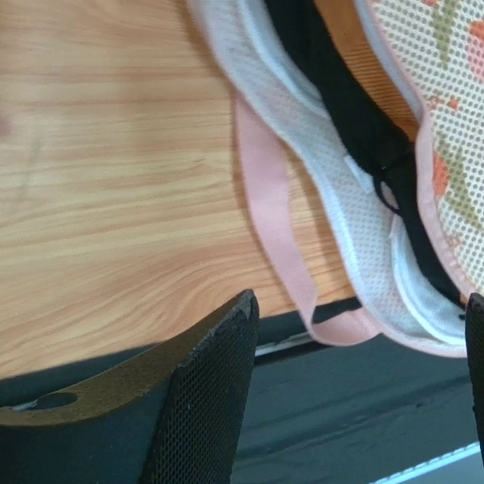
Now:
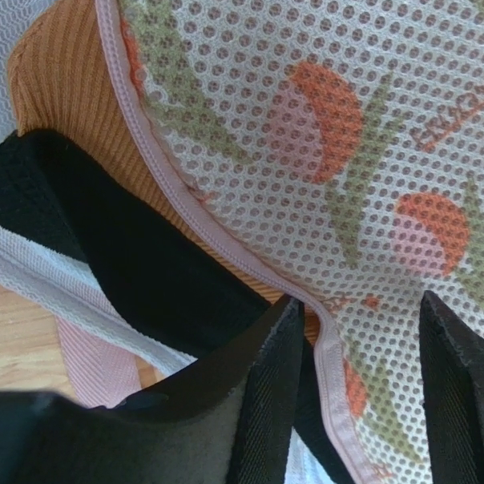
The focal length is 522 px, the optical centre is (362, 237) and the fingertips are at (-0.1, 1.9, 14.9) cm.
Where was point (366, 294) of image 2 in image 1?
[450, 96]
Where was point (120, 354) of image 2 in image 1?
[279, 151]
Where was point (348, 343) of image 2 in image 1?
[438, 136]
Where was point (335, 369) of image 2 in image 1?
[427, 159]
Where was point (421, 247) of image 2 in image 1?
[483, 60]
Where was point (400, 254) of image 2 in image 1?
[471, 63]
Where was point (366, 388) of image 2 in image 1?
[448, 171]
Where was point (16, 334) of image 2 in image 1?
[206, 134]
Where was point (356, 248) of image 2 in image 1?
[447, 54]
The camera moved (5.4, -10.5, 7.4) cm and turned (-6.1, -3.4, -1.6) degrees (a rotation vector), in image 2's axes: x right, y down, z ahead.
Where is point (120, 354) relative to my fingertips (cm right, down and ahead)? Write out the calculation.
Match in image 1: (279, 151)
Lens distortion: small
Corrected for the turn = (279, 151) rotated by (6.1, 3.4, 1.6) degrees = (312, 92)
Disparity in y = 92 - 354 = -262 px
Pixels from centre = 92 - 237 = -145 px
Depth = (focal length × move down - pixels from centre × move ahead) / disparity = (522 × (-10.5) - (-145) × 7.4) / (-262) = (-5481 - (-1073)) / (-262) = -4408 / (-262) = 16.8 cm
Right of the camera = (x - centre x) × depth / focal length = (120 - 362) × 16.8 / 522 = -7.8 cm
Down from the camera = (y - centre y) × depth / focal length = (354 - 237) × 16.8 / 522 = 3.8 cm
From the fingertips = (right, down, depth) - fingertips = (-7.8, 3.8, 16.8) - (-0.1, 1.9, 14.9) = (-7.7, 1.9, 1.9) cm
Would closing now pinch that exact spot? no
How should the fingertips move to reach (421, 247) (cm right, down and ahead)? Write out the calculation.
Match in image 1: (483, 60)
Lens distortion: small
Corrected for the turn = (483, 60) rotated by (6.1, 3.4, 1.6) degrees = (528, -4)
Disparity in y = -4 - 247 = -251 px
Pixels from centre = -4 - 237 = -241 px
Depth = (focal length × move down - pixels from centre × move ahead) / disparity = (522 × (-10.5) - (-241) × 7.4) / (-251) = (-5481 - (-1783.4)) / (-251) = -3697.6 / (-251) = 14.7 cm
Right of the camera = (x - centre x) × depth / focal length = (421 - 362) × 14.7 / 522 = 1.7 cm
Down from the camera = (y - centre y) × depth / focal length = (247 - 237) × 14.7 / 522 = 0.3 cm
From the fingertips = (right, down, depth) - fingertips = (1.7, 0.3, 14.7) - (-0.1, 1.9, 14.9) = (1.8, -1.6, -0.2) cm
Would closing now pinch that exact spot? maybe
